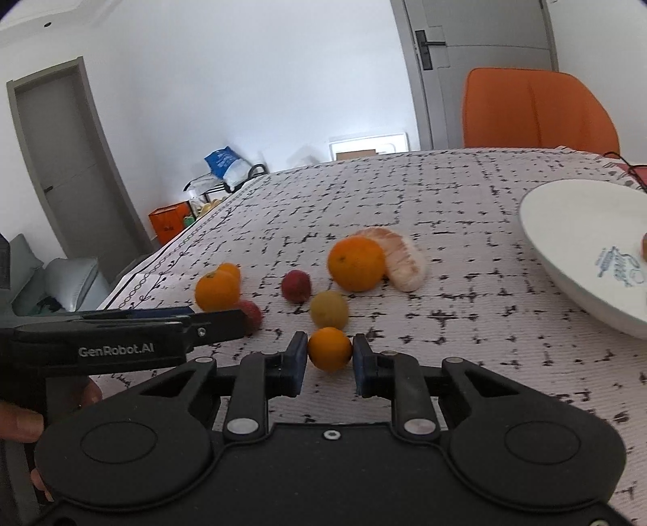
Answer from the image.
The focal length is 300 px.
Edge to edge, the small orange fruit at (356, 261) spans 4.2 centimetres.
